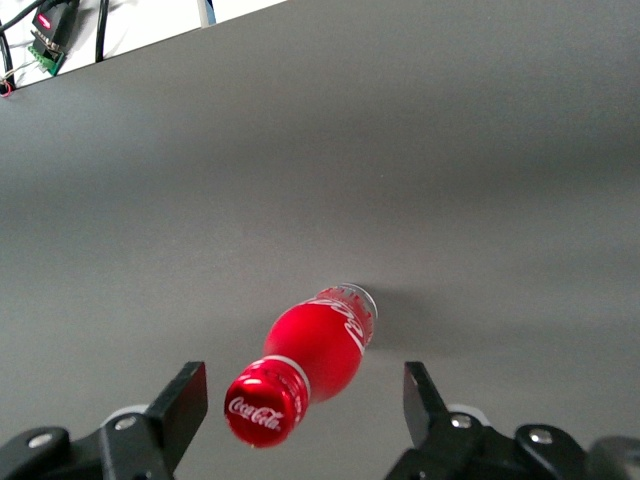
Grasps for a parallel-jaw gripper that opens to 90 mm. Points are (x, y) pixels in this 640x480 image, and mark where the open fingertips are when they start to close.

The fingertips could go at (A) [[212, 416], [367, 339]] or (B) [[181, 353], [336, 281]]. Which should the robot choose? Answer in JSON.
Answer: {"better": "A", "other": "slips"}

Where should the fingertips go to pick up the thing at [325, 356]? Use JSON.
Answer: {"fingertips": [[293, 289], [302, 466]]}

